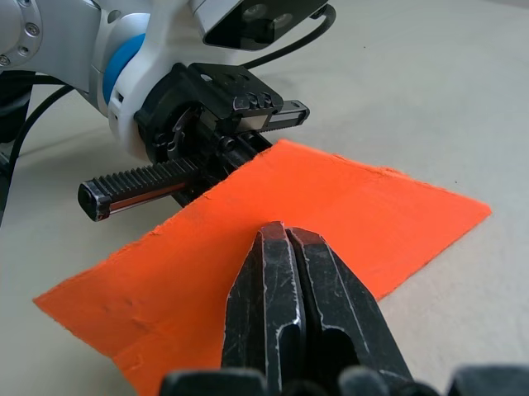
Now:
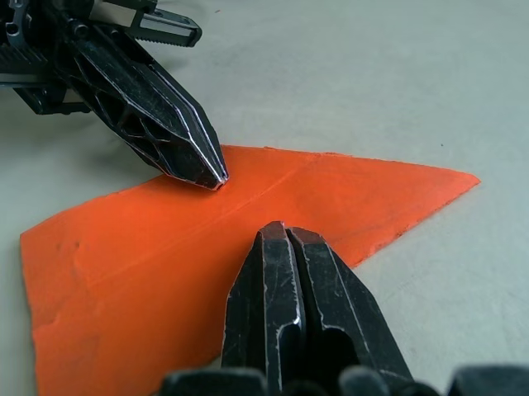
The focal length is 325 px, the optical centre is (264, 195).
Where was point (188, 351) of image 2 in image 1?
out of view
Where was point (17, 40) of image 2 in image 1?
[174, 153]
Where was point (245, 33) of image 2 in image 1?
[338, 105]
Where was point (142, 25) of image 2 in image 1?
[268, 123]
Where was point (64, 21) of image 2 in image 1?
[216, 139]
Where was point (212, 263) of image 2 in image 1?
hidden
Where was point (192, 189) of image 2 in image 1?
hidden
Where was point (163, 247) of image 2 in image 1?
hidden
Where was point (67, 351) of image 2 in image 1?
out of view
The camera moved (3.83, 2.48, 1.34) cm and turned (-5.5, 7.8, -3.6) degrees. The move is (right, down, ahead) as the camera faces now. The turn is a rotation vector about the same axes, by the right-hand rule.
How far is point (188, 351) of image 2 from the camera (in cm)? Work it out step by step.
Same point in image 1: out of view, so can't triangulate
Depth ≈ 9.1 cm
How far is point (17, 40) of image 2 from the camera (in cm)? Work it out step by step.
Same point in image 1: (174, 153)
Lens distortion: small
Without the rotation = (174, 153) rotated by (5.5, -7.8, 3.6) degrees = (126, 110)
Disparity in x = 126 − 17 = 109 px
Pixels from centre = 126 − 264 = -138 px
Depth = (focal length × move right − pixels from centre × move ahead) / disparity = (325 × 3.83 − (-138) × 1.34) / 109 = (1244.75 − (-184.92)) / 109 = 1429.67 / 109 = 13.1 cm
